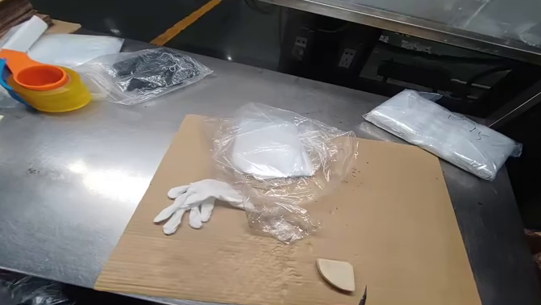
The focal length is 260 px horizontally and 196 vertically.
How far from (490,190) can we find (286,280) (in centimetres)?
48.8

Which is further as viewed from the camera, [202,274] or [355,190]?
[355,190]

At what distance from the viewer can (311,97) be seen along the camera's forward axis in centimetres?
65.7

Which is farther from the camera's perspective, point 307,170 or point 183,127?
point 183,127

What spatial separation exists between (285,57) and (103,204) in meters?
0.82

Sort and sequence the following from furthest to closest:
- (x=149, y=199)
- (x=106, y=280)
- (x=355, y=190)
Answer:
(x=355, y=190)
(x=149, y=199)
(x=106, y=280)

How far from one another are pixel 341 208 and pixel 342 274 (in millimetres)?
145

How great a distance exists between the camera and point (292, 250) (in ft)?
1.16

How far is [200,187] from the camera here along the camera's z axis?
0.40 m

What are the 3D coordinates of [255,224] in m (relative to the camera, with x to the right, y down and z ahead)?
(-0.022, 0.141, 0.359)

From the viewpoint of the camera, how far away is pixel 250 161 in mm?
465

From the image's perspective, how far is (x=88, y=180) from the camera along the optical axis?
419mm

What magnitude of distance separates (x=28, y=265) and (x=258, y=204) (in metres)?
0.33

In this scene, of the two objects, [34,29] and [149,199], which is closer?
[149,199]

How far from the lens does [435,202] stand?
461mm

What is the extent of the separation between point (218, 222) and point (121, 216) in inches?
5.75

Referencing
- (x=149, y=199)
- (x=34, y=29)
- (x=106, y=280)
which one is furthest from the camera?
(x=34, y=29)

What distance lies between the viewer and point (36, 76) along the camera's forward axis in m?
0.52

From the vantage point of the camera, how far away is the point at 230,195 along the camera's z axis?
0.40m

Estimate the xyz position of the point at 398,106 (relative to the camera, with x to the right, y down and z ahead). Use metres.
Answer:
(0.283, -0.128, 0.614)

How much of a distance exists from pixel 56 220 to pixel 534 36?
904 mm

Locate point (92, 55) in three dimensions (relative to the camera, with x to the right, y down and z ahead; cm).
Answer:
(-38.2, -26.4, 64.9)

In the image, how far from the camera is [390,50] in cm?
171.5
